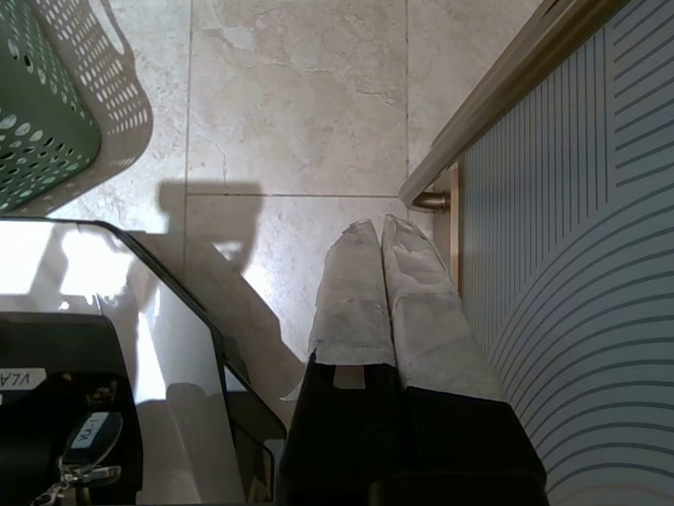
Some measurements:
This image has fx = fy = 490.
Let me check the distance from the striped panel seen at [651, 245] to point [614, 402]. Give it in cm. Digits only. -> 10.0
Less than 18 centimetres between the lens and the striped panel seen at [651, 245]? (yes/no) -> no
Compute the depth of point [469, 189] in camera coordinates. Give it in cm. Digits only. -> 59.8
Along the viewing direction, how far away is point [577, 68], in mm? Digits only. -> 344
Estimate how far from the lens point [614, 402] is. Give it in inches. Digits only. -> 11.7
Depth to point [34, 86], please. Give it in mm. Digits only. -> 498
